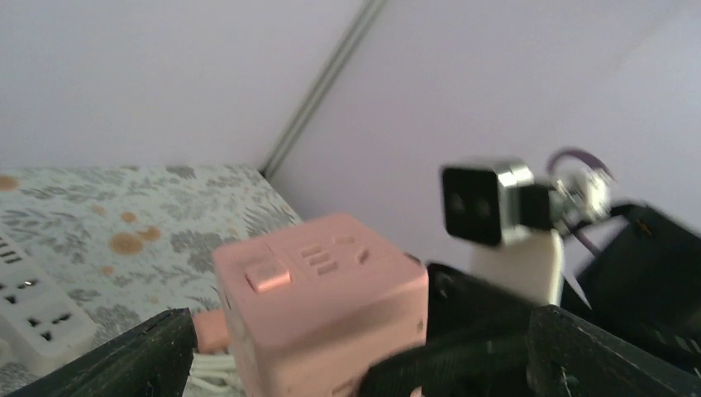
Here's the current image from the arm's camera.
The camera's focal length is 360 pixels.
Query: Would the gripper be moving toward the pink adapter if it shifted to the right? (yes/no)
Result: no
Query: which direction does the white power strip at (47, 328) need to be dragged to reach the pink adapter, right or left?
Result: right
